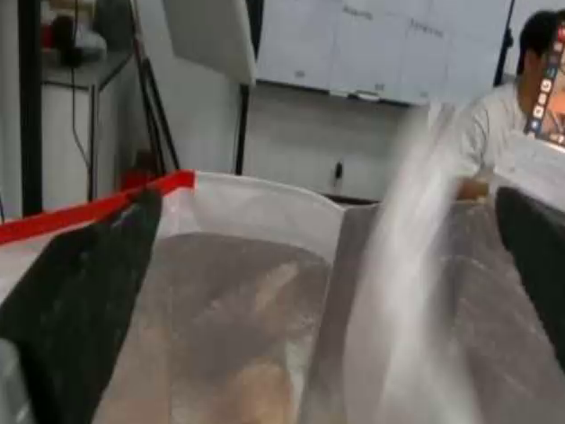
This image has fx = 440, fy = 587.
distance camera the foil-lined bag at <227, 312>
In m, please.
0.294 meters
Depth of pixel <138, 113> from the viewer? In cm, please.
274.0 centimeters
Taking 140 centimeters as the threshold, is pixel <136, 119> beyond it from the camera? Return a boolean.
true
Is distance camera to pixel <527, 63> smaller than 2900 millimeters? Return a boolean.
true
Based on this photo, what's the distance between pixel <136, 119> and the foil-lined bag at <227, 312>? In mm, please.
2622 millimeters
